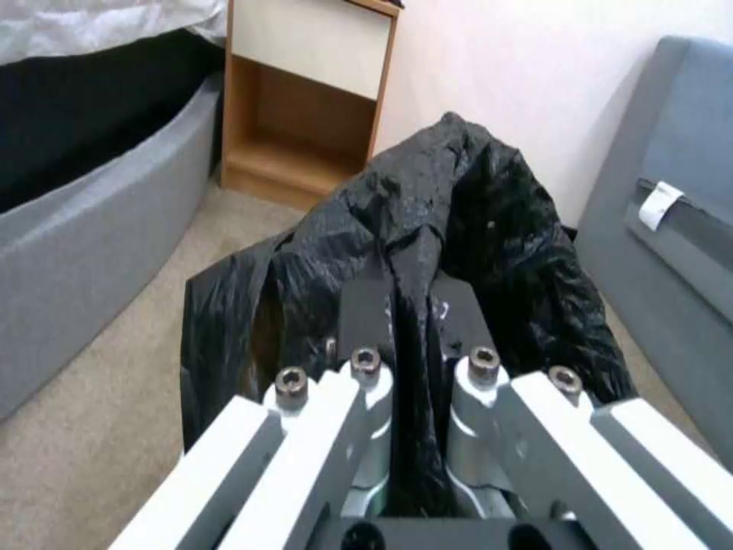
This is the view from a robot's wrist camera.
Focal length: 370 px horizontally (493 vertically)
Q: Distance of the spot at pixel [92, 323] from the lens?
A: 22.6 inches
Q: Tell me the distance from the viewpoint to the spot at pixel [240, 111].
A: 41.5 inches
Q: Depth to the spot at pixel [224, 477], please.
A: 2.6 inches
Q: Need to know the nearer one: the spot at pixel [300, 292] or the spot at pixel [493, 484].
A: The spot at pixel [493, 484]
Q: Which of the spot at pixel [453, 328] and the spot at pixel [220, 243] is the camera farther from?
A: The spot at pixel [220, 243]
